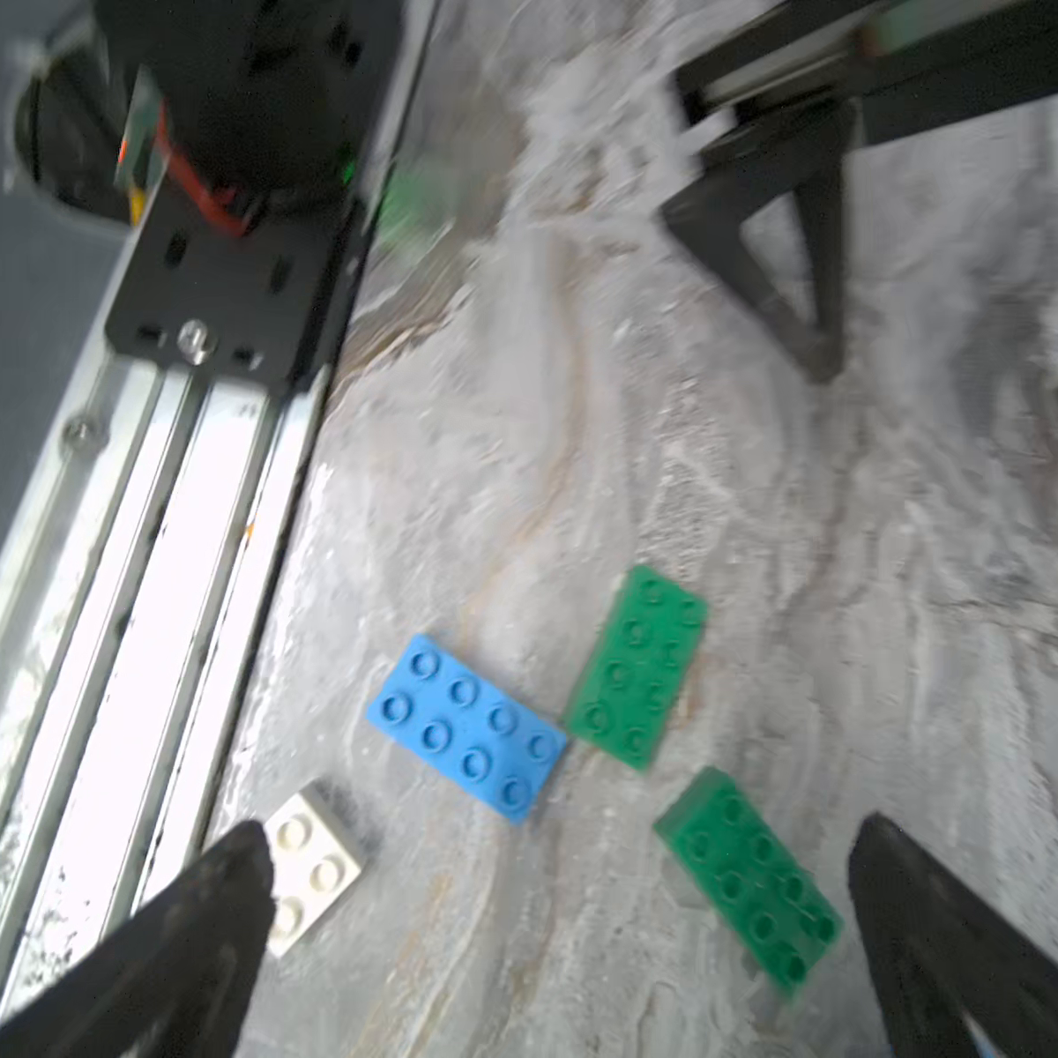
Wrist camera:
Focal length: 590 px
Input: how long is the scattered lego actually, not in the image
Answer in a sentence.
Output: Based on the photo, the length of the scattered lego is estimated at 67 millimeters.
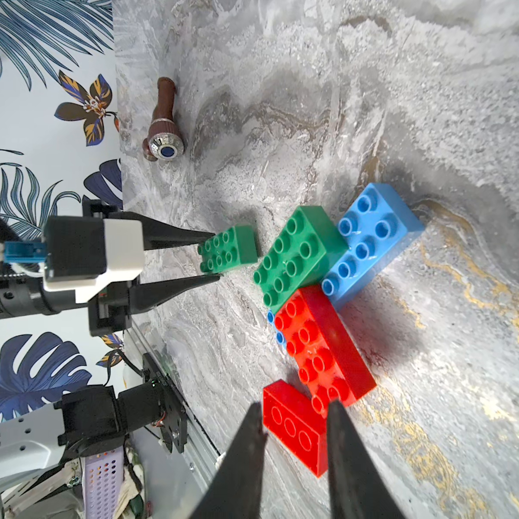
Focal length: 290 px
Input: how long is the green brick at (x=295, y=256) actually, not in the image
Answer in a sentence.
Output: Based on the photo, the length of the green brick at (x=295, y=256) is estimated at 65 millimeters.
